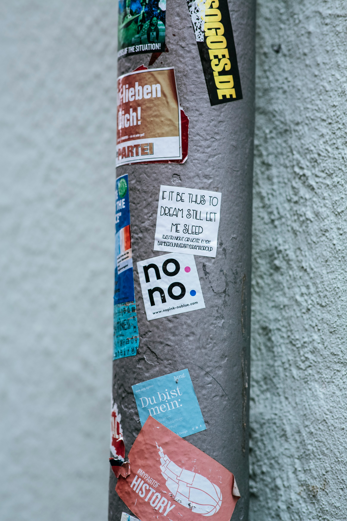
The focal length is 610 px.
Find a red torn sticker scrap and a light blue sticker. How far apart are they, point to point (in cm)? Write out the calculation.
Red torn sticker scrap: at (116, 435), depth ≈ 48.6 cm
Light blue sticker: at (170, 403), depth ≈ 45.9 cm
Gap across the image ≈ 5.4 cm
Depth gap = 48.6 − 45.9 = 2.7 cm
Distance = √(gap across the image² + depth gap²) = √(5.4² + 2.7²) = 6.0 cm
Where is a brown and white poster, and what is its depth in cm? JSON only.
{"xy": [148, 117], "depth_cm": 46.8}
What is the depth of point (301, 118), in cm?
54.9
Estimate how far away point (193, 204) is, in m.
0.46
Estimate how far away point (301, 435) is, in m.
0.53
